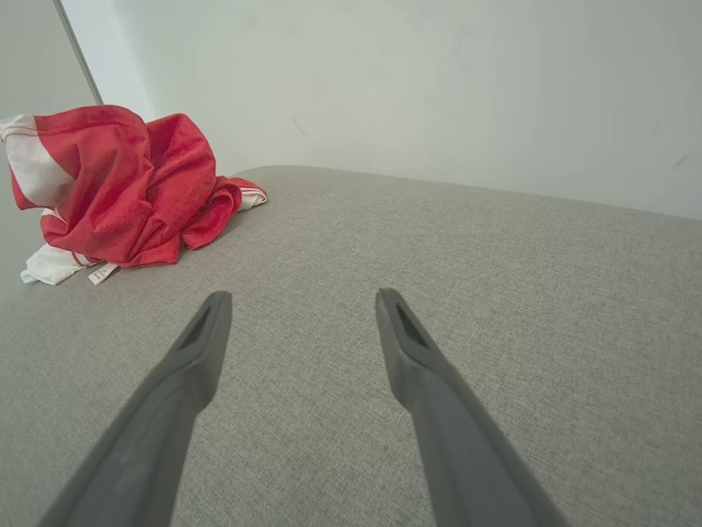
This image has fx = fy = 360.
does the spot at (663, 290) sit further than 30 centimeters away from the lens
Nope

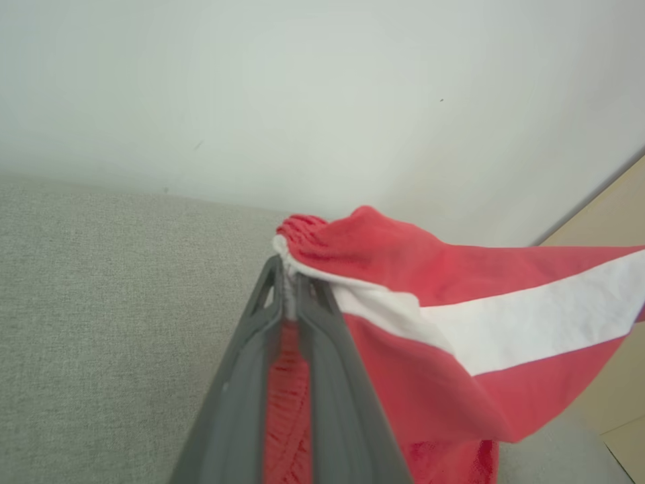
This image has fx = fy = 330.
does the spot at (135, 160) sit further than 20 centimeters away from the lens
Yep

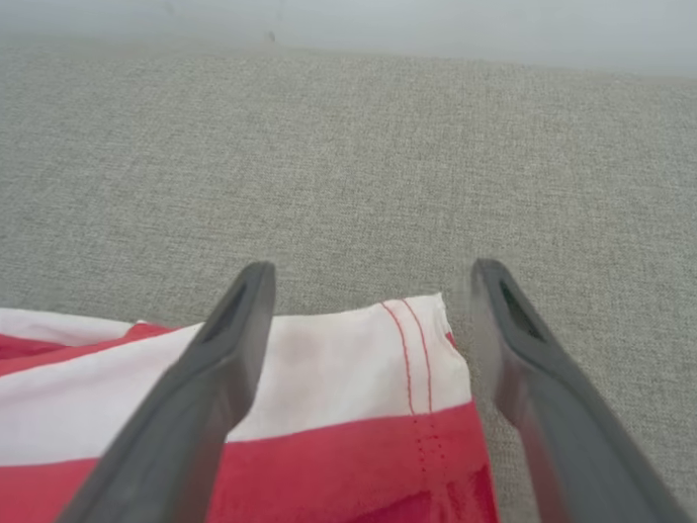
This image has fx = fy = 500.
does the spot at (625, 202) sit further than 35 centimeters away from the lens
Nope

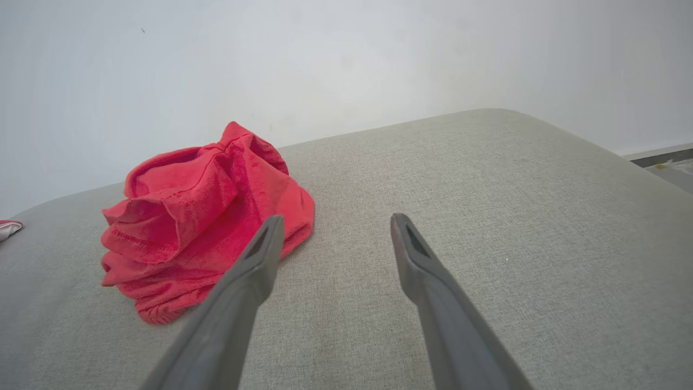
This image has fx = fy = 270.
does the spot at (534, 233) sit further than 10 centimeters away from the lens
Yep

